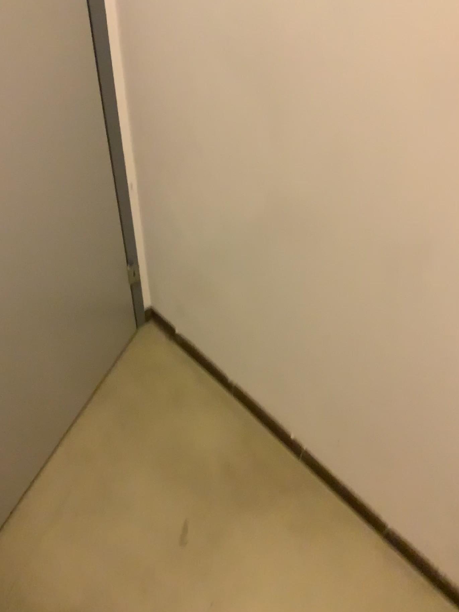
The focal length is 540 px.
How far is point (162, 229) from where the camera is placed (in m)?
1.33

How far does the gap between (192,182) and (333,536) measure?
2.83ft

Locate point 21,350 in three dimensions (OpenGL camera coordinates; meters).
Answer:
(-0.43, -0.09, -1.10)

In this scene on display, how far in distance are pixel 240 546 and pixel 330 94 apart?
0.99 meters

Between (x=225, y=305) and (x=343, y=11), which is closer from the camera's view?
(x=343, y=11)

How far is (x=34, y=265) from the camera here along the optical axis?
1050 millimetres

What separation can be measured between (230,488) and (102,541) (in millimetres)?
319

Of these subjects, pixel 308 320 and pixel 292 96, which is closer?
pixel 292 96

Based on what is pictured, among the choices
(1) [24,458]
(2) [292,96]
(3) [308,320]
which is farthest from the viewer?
(1) [24,458]

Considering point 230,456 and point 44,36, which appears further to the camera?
point 230,456

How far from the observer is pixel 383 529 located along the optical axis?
1.25 m

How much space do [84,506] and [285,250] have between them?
786mm

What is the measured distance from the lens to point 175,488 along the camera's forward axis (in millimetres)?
1321

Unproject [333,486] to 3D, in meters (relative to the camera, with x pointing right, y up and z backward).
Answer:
(0.25, -0.44, -1.31)

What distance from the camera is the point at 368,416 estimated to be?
108cm

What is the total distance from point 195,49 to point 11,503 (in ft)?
3.54

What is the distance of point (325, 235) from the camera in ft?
2.97

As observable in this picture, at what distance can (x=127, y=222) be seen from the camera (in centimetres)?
138

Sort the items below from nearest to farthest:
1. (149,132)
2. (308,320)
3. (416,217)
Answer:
1. (416,217)
2. (308,320)
3. (149,132)

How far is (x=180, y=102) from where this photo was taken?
40.0 inches

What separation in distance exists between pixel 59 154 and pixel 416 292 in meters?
0.69

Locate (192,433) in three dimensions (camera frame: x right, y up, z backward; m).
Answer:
(-0.10, -0.34, -1.42)

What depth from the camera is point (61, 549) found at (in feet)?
3.98
